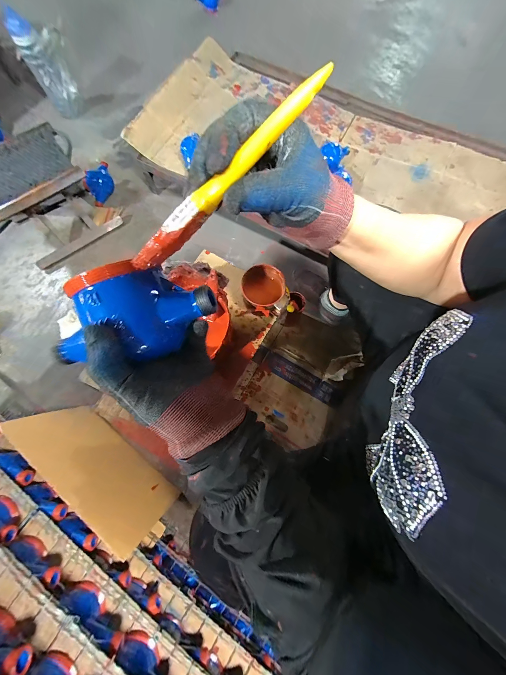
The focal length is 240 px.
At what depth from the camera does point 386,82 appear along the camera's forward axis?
126.4cm

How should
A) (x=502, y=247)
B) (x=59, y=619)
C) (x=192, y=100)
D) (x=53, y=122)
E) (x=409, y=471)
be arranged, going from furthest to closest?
(x=53, y=122), (x=192, y=100), (x=59, y=619), (x=502, y=247), (x=409, y=471)

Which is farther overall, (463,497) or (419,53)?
(419,53)

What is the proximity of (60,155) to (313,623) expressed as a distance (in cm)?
116.8

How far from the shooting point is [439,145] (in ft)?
3.009

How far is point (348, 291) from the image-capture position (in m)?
0.449

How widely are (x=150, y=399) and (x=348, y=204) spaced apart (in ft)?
0.779

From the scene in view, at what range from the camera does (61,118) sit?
1103 mm

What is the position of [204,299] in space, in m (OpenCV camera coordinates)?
(-0.041, -0.032, 0.205)

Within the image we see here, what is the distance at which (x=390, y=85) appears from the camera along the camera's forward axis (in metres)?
1.255

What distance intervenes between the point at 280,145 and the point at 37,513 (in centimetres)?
65.2

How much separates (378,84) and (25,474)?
6.765 ft

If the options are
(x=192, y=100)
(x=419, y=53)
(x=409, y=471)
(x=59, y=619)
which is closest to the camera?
(x=409, y=471)

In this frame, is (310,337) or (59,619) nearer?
(59,619)

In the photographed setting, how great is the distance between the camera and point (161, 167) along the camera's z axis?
2.892 feet

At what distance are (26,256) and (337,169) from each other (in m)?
1.148

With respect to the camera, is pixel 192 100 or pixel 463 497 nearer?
pixel 463 497

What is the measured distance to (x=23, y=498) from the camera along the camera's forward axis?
1.436 feet

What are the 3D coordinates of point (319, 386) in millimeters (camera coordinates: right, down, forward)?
(207, 153, 763)

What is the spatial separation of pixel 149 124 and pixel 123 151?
25.5cm

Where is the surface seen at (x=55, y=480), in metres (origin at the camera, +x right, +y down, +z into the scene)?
(-0.399, 0.288, 0.493)

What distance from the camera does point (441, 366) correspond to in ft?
0.670

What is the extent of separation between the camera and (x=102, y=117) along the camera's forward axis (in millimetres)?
1172
